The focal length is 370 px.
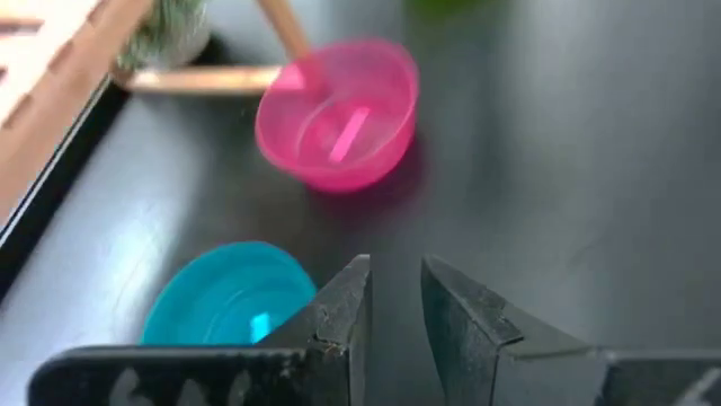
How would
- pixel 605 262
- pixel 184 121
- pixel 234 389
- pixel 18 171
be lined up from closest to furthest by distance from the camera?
pixel 234 389 → pixel 18 171 → pixel 605 262 → pixel 184 121

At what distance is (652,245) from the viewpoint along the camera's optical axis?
0.719 ft

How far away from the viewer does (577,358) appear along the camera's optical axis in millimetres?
39

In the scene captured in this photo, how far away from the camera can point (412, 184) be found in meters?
0.278

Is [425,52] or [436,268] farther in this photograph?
[425,52]

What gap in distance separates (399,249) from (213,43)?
332 mm

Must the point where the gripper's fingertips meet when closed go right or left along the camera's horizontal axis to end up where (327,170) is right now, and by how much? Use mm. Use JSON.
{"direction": "left", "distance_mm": 35}

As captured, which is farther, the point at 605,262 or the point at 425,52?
the point at 425,52

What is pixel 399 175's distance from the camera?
28.3cm

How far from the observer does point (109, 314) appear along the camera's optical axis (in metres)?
0.302

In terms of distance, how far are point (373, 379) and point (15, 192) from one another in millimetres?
204

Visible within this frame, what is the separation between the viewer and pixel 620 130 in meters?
0.250

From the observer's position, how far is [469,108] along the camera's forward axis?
0.950ft

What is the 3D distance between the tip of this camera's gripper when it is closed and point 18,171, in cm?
14.2

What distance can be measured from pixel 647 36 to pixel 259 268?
13.14 inches

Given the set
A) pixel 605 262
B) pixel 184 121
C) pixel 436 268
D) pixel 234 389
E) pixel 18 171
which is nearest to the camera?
pixel 234 389

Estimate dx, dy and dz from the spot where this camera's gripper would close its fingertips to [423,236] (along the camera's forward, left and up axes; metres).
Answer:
(0.154, -0.033, -0.002)

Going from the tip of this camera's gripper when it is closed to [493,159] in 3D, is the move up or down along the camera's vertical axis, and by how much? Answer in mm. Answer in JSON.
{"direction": "up", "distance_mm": 54}

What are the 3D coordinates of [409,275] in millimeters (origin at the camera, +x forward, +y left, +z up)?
(255, -32, -48)

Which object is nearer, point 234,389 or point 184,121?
point 234,389

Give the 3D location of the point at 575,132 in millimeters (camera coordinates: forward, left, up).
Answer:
(258, -150, 53)

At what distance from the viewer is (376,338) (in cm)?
24.3

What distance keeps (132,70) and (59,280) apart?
0.242 m

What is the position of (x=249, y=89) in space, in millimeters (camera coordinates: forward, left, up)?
(354, 111, 114)

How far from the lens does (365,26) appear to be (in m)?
0.360

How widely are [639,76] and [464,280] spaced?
27.3 centimetres

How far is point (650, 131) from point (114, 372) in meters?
0.310
